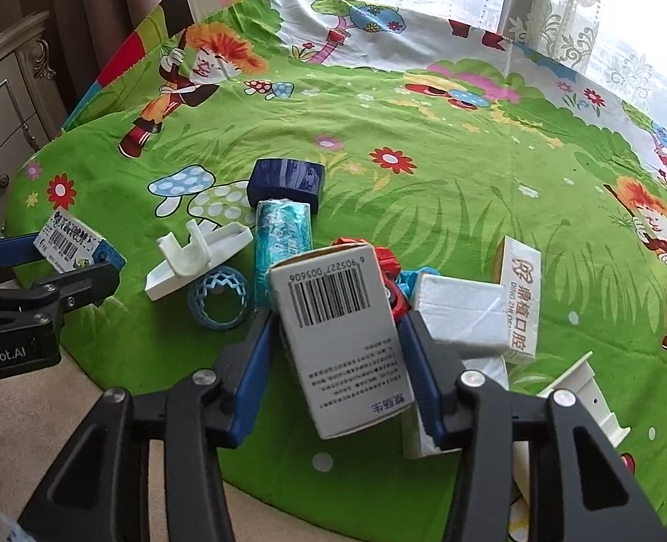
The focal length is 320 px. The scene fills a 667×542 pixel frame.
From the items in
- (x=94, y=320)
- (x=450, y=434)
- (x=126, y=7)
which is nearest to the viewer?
(x=450, y=434)

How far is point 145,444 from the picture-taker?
0.07m

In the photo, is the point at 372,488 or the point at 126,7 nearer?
the point at 372,488

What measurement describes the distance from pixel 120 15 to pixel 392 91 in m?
0.49

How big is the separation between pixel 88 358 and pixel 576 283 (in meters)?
0.33

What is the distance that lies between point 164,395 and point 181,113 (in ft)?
0.98

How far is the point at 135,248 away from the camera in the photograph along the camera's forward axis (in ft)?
0.63

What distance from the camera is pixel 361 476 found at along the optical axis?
12.8 cm

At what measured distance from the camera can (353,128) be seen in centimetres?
27.7

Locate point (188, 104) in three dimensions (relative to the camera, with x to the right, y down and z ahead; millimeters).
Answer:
(-156, -172, 280)

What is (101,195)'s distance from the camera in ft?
0.68

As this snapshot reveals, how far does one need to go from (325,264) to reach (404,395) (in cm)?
5.8

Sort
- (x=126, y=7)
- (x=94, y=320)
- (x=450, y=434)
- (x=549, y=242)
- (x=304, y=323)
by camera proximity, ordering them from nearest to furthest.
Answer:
(x=450, y=434) → (x=304, y=323) → (x=94, y=320) → (x=549, y=242) → (x=126, y=7)

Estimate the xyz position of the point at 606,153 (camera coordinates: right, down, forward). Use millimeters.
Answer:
(382, -150, 301)

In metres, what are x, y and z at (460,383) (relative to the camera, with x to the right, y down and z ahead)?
(0.033, 0.031, 0.077)

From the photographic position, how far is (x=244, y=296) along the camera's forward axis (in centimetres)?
16.0

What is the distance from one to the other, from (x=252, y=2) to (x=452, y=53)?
12.95 inches

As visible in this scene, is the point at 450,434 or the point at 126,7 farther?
the point at 126,7

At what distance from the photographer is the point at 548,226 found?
21.6cm

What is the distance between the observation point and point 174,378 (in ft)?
0.49

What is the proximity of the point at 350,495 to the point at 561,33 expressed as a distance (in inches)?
25.39

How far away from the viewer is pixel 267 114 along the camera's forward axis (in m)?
0.29

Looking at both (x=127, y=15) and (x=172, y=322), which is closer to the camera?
(x=172, y=322)
